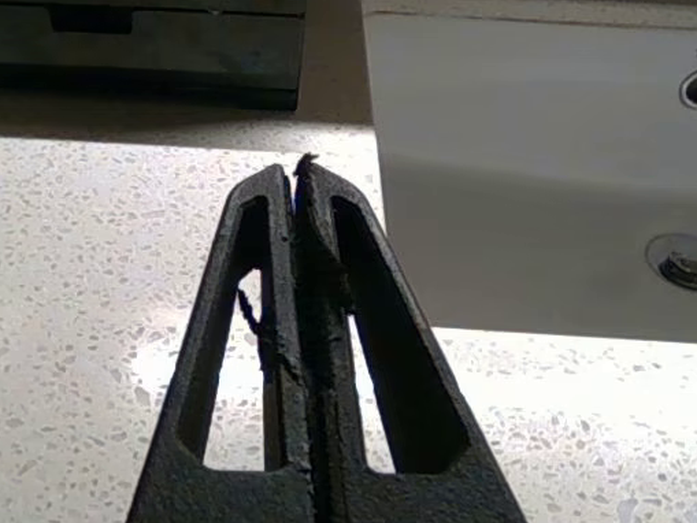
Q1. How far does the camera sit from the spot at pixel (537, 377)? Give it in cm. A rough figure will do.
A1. ~36 cm

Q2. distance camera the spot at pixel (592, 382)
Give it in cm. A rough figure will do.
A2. ~36 cm

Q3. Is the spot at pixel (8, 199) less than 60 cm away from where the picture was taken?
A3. Yes

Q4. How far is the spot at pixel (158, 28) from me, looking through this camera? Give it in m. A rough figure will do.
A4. ~0.44 m

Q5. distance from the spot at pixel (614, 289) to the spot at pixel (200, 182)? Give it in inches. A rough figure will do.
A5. ~12 in

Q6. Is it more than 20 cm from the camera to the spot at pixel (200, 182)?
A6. Yes

